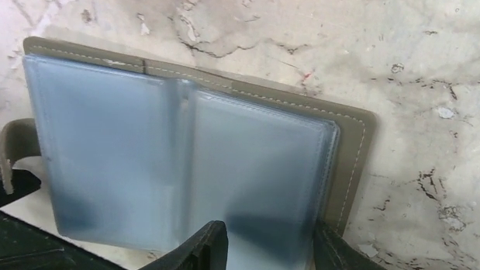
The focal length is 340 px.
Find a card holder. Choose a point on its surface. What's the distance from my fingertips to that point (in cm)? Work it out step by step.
Where the fingertips would meet: at (269, 229), depth ≈ 14.9 cm
Card holder: at (170, 155), depth ≈ 15.6 cm
Forward = object depth - fingertip depth = 15.6 - 14.9 = 0.7 cm
Right of the fingertips ≈ -4.6 cm
Down from the fingertips ≈ -3.3 cm
Distance = √(forward² + right² + down²) = √(0.7² + (-4.6)² + (-3.3)²) = 5.7 cm
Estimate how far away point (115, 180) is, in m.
0.165
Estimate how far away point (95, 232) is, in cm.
18.2
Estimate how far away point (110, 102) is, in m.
0.146
